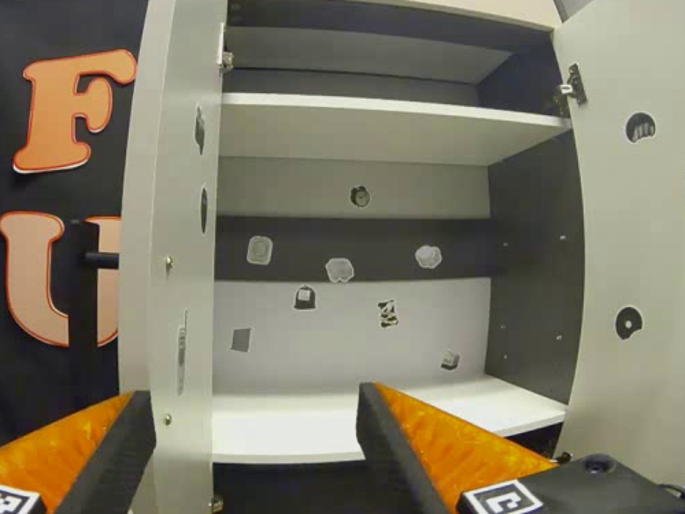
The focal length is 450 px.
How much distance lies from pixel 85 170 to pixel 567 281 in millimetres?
922

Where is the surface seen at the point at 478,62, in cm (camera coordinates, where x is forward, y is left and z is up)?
(70.1, -26.6, 38.4)

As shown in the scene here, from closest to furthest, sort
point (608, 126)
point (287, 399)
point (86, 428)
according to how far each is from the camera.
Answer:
point (86, 428) < point (608, 126) < point (287, 399)

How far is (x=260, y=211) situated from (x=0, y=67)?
78.5cm

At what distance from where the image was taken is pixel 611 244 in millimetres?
489

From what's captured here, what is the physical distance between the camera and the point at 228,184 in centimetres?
69.6

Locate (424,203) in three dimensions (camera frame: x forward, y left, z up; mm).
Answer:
(782, -150, 105)

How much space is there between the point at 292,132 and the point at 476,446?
52.9cm

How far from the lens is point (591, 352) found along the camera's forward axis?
0.511m

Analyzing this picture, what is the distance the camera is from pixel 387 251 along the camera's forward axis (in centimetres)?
77.4

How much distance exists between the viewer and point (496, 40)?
0.607 meters

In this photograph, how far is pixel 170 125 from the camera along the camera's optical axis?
196 millimetres

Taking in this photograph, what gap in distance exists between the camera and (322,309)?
2.491 ft

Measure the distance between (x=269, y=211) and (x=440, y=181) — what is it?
0.319 metres

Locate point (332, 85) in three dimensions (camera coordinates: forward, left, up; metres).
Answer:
(0.738, 0.010, 0.349)

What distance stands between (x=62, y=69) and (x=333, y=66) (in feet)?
2.075

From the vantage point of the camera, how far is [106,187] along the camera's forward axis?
797 mm

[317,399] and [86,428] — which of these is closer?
[86,428]

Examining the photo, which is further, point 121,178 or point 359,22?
point 121,178

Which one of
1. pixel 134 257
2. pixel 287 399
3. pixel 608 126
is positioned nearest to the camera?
pixel 134 257

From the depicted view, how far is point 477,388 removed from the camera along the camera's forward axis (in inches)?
27.88

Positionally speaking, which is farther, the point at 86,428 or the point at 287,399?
the point at 287,399

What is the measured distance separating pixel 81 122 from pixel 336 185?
1.890 feet
